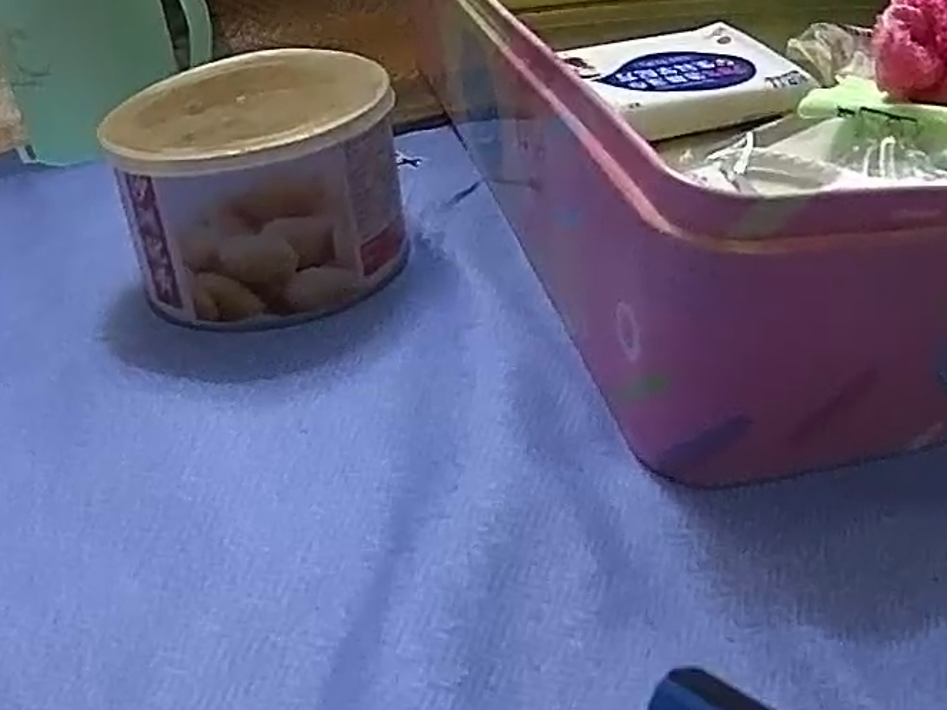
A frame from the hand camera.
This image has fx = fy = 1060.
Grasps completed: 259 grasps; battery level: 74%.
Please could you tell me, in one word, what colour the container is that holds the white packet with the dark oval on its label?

Pink

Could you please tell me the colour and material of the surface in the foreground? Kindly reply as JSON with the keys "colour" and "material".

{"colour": "blue", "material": "fabric"}

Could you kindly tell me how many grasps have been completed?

259 grasps

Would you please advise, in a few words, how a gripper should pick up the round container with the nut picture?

Grip its sides gently, keeping it upright.

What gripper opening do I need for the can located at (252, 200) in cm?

7.4 centimeters

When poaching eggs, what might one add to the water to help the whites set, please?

A splash of vinegar

